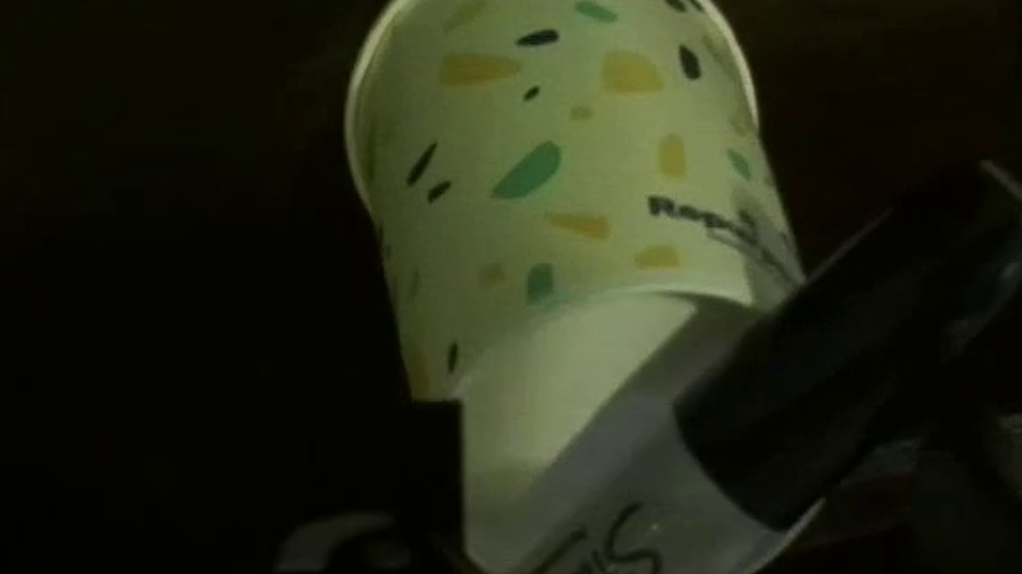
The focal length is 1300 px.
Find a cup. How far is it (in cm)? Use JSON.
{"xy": [555, 151], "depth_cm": 20.1}
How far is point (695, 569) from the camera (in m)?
0.184
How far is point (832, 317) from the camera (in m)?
0.165
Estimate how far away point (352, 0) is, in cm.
26.0
